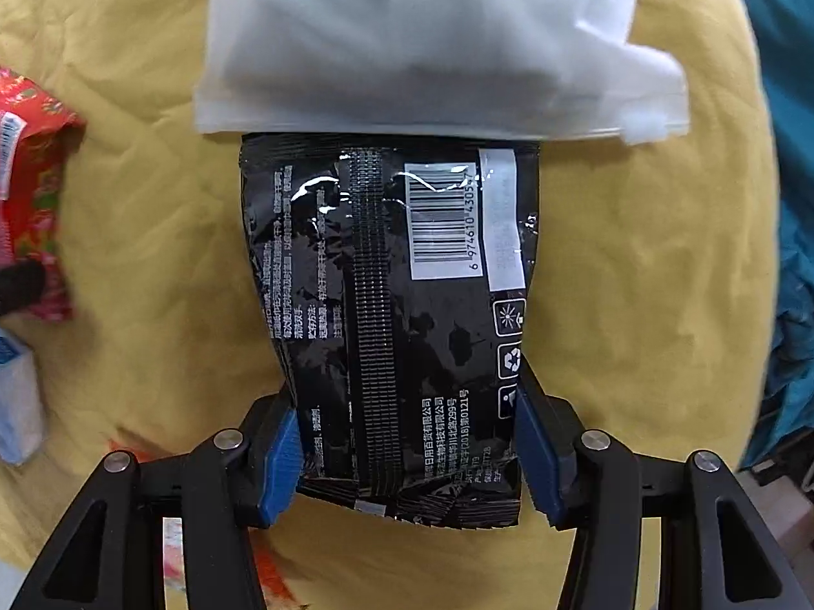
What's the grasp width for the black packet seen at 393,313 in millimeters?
About 61 mm, judging by the image.

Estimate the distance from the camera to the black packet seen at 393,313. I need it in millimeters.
It's about 89 mm away.

